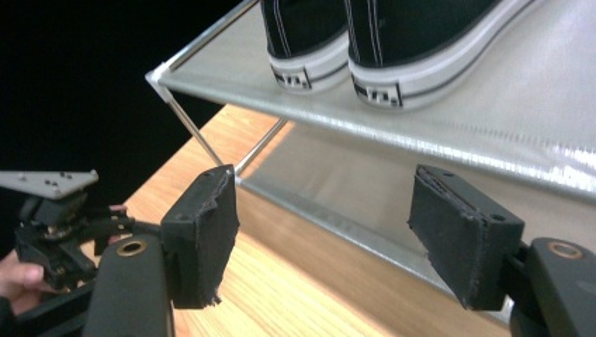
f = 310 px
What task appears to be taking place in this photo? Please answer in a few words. Arranging shoes on a rack
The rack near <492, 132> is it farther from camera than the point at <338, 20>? no
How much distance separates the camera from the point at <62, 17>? 71.5 cm
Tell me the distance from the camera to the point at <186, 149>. 58.7 cm
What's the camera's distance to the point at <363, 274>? 31.7 cm
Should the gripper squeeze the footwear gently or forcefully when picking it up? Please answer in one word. Gently
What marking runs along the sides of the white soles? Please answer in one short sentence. A thin dark line runs along the sides of the white soles.
